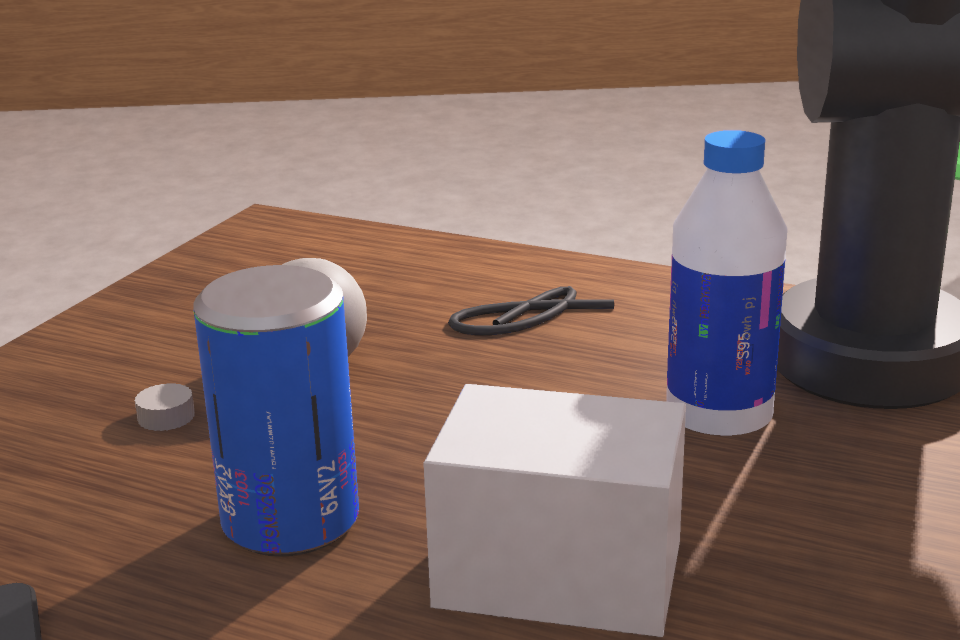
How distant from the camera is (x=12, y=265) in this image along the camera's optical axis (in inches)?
107.96

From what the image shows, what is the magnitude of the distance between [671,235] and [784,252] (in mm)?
2142

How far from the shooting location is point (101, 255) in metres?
2.780

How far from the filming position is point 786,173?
10.321 ft

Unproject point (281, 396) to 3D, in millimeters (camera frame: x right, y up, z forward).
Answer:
(-86, -33, 576)

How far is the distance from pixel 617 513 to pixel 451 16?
3.362m

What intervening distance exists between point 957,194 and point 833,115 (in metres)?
2.474

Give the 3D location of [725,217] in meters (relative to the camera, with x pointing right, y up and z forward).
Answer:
(0.122, 0.051, 0.662)

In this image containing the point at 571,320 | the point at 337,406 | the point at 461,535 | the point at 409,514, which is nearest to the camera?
the point at 461,535

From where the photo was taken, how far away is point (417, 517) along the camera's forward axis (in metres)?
0.642

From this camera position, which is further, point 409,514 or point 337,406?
point 409,514

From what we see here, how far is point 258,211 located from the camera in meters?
1.038

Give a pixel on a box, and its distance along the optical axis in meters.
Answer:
(556, 508), 0.540 meters

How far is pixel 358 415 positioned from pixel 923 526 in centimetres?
30.1

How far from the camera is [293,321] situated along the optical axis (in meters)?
0.566

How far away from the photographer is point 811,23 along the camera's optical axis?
2.303ft

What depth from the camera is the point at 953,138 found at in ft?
2.276

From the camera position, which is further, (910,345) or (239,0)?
(239,0)
